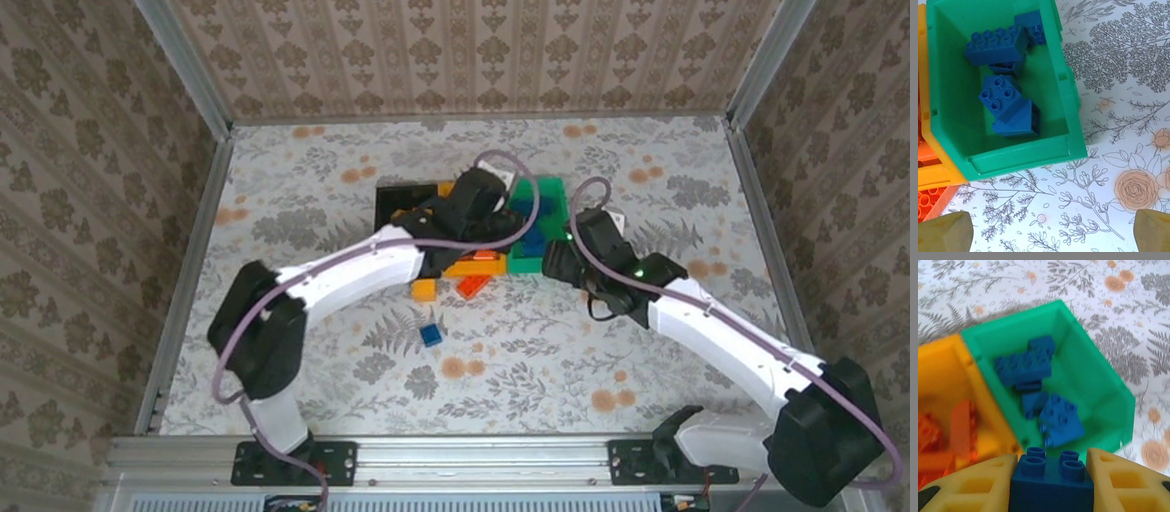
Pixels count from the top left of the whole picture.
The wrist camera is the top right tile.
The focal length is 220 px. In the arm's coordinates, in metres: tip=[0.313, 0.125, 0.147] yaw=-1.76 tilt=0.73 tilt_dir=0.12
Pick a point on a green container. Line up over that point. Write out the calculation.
Green container: at (1021, 162)
Where the gripper would land: (1088, 205)
Gap right in the image ≈ -0.054 m
Gap up in the image ≈ 0.039 m
Image right, in the arm's axes = (cos(yaw), sin(yaw)) = (cos(-1.76), sin(-1.76)) = (-0.188, -0.982)
Image up, in the arm's axes = (-sin(yaw), cos(yaw)) = (0.982, -0.188)
Move = gap right · image right + gap up · image up = -0.054 · (-0.188, -0.982) + 0.039 · (0.982, -0.188) = (0.048, 0.046) m
Goal = tip + move = (0.313, 0.125) + (0.048, 0.046) = (0.361, 0.171) m
Distance to move = √(0.048² + 0.046²) = 0.066 m
Lined up before moving (within 0.02 m)? 0.066 ≥ 0.02, so no
